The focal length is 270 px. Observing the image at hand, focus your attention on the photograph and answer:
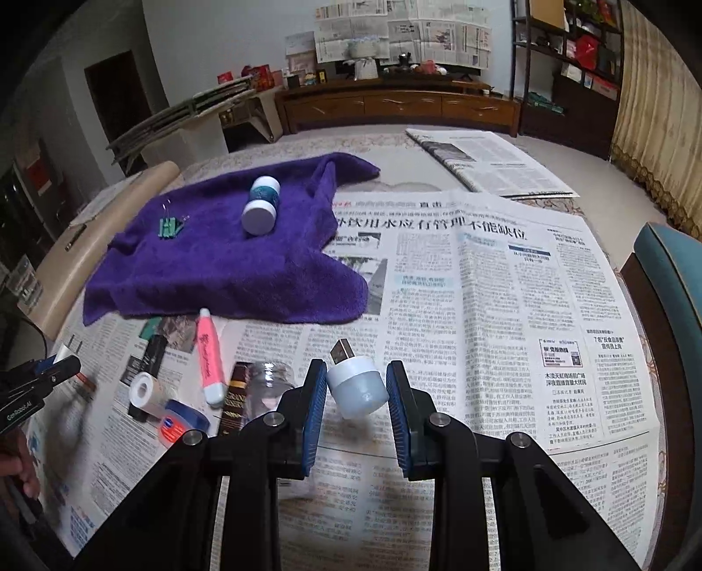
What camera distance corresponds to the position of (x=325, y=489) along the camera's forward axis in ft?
0.415

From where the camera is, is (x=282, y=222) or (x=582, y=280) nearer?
(x=582, y=280)

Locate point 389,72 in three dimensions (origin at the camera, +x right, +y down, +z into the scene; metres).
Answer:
(0.232, -1.574, 1.373)

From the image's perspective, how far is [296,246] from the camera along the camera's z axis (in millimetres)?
192

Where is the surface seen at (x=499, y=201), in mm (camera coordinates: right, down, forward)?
(164, -112, 265)

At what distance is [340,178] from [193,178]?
1.223 ft

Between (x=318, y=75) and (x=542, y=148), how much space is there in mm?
1730

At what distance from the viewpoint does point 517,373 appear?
0.498ft

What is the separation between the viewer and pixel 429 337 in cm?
18.0

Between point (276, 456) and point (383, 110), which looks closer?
point (276, 456)

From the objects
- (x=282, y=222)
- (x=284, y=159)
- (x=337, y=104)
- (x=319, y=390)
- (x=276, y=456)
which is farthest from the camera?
(x=337, y=104)

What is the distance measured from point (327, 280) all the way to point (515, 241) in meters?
0.186

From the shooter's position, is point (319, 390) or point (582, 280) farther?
point (582, 280)

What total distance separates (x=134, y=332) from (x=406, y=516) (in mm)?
293

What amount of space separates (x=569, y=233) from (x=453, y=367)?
0.749 feet

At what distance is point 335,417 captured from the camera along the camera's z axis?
15.4 centimetres

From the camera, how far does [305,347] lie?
0.187 meters

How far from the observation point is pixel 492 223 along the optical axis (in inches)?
9.57

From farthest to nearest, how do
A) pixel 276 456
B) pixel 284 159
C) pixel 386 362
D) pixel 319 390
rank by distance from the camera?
pixel 284 159 > pixel 386 362 > pixel 319 390 > pixel 276 456

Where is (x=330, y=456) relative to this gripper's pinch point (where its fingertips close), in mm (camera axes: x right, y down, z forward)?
(-16, 55, 10)

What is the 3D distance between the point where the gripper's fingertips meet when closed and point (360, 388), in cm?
2.7

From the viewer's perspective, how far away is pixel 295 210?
289 millimetres

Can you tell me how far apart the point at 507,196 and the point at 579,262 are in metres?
0.119

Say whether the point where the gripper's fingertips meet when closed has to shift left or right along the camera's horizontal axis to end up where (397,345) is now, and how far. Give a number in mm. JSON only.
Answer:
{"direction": "right", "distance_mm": 27}

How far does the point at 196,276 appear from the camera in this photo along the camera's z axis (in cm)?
19.4

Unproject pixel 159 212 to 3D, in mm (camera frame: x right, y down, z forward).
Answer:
(-324, -143, 341)

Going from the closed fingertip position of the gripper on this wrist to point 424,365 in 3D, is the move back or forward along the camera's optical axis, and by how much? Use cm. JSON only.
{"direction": "forward", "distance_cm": 3.9}
